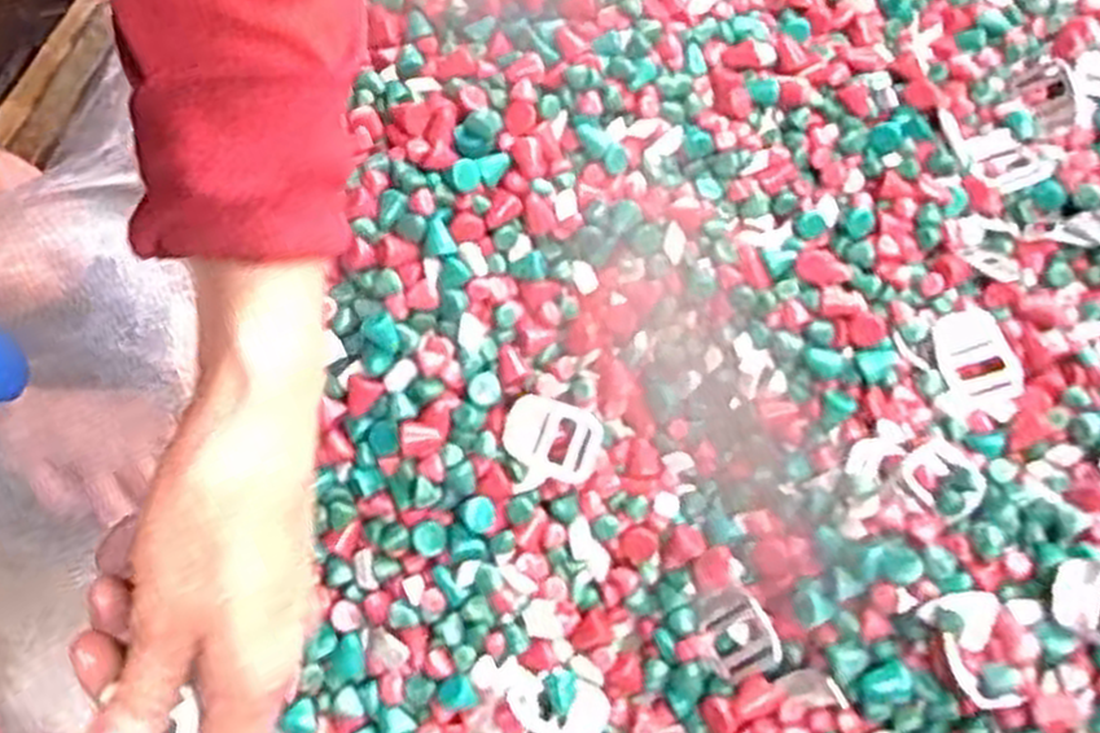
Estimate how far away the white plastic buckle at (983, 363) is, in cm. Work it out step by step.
Edge pixels: (970, 306), (970, 416)
Actual span ≈ 4.6 cm
Span in pixels = 416 - 306 = 110 px
Focal length ≈ 1000 px
Depth = focal length · actual span / span in pixels = 1000 · 4.6 / 110 = 41.8 cm
